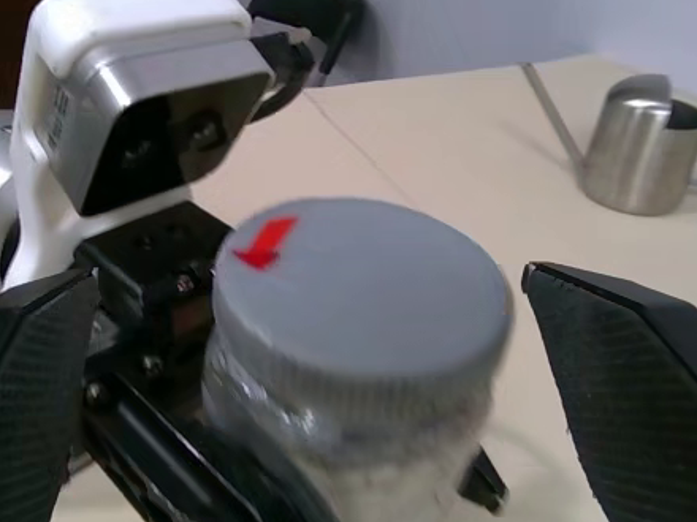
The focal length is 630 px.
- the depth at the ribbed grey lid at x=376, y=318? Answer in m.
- The distance between the lens and the ribbed grey lid at x=376, y=318 is 0.094 meters.
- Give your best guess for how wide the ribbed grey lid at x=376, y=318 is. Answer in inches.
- A gripper closing on the ribbed grey lid at x=376, y=318 needs an opening of about 1.9 inches.
